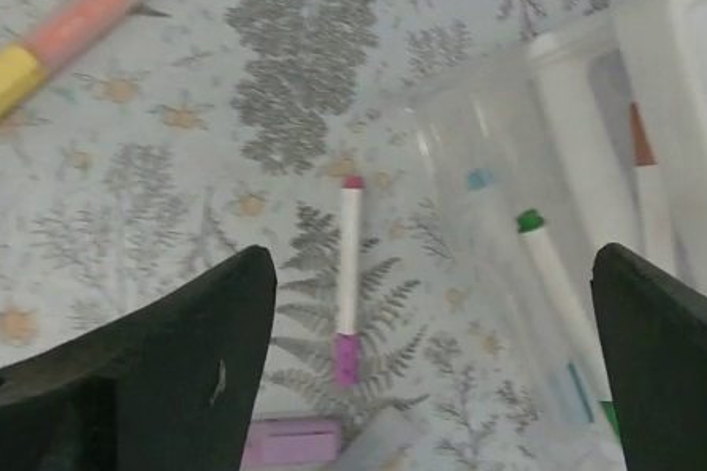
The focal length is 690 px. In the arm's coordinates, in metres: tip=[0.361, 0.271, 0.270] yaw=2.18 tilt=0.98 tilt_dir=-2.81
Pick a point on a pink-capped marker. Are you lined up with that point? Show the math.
Pink-capped marker: at (347, 279)
Where the gripper would land if lowered straight down: (261, 228)
Gap right in the picture: about 0.049 m
Gap up in the picture: about -0.031 m
Picture right, in the arm's axes = (cos(yaw), sin(yaw)) = (cos(2.18), sin(2.18)) = (-0.572, 0.820)
Picture up, in the arm's axes = (-sin(yaw), cos(yaw)) = (-0.820, -0.572)
Move = gap right * picture right + gap up * picture up = 0.049 * (-0.572, 0.820) + (-0.031) * (-0.820, -0.572) = (-0.003, 0.058) m
Goal = tip + move = (0.361, 0.271) + (-0.003, 0.058) = (0.358, 0.329) m
Length of the move = sqrt((-0.003)^2 + 0.058^2) = 0.058 m
Lined up (within 0.02 m)? 0.058 >= 0.02, so no
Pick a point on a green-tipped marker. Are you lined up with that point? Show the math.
Green-tipped marker: at (558, 271)
Where the gripper would land if lowered straight down: (261, 228)
Gap right in the picture: about 0.103 m
Gap up in the picture: about -0.015 m
Picture right, in the arm's axes = (cos(yaw), sin(yaw)) = (cos(2.18), sin(2.18)) = (-0.572, 0.820)
Picture up, in the arm's axes = (-sin(yaw), cos(yaw)) = (-0.820, -0.572)
Move = gap right * picture right + gap up * picture up = 0.103 * (-0.572, 0.820) + (-0.015) * (-0.820, -0.572) = (-0.047, 0.093) m
Goal = tip + move = (0.361, 0.271) + (-0.047, 0.093) = (0.314, 0.364) m
Length of the move = sqrt((-0.047)^2 + 0.093^2) = 0.104 m
Lined up (within 0.02 m)? 0.104 >= 0.02, so no
